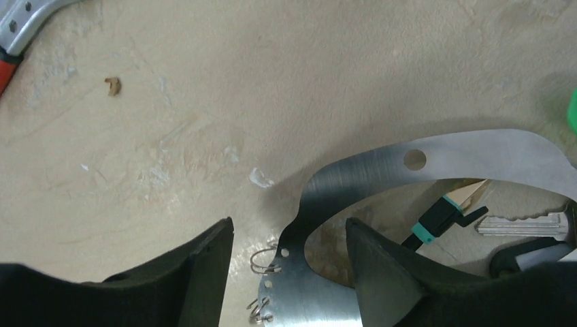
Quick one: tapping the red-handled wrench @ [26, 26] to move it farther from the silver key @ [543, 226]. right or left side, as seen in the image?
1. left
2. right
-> 2.
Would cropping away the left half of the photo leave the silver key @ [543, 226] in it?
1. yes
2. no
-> 1.
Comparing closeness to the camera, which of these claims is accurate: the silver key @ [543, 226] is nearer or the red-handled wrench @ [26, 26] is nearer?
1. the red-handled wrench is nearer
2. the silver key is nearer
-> 2.
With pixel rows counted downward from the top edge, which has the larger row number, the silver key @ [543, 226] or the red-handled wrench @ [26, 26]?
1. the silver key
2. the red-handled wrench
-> 1.
